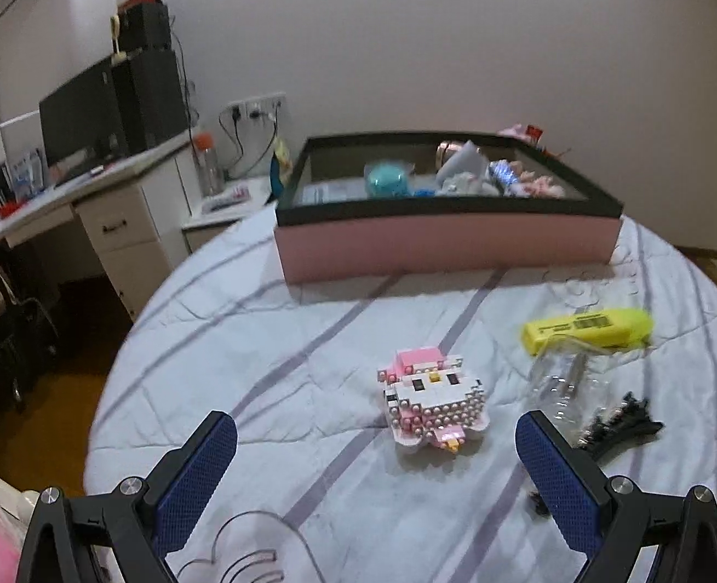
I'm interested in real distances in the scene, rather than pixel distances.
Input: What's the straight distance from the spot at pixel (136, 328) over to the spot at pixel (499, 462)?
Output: 25.1 centimetres
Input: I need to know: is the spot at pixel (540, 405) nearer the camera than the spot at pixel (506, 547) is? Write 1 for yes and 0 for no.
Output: 0
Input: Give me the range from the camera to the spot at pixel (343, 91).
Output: 113.8 centimetres
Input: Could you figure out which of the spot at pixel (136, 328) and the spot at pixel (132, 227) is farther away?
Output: the spot at pixel (132, 227)
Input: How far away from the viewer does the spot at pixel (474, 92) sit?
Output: 113.3 centimetres
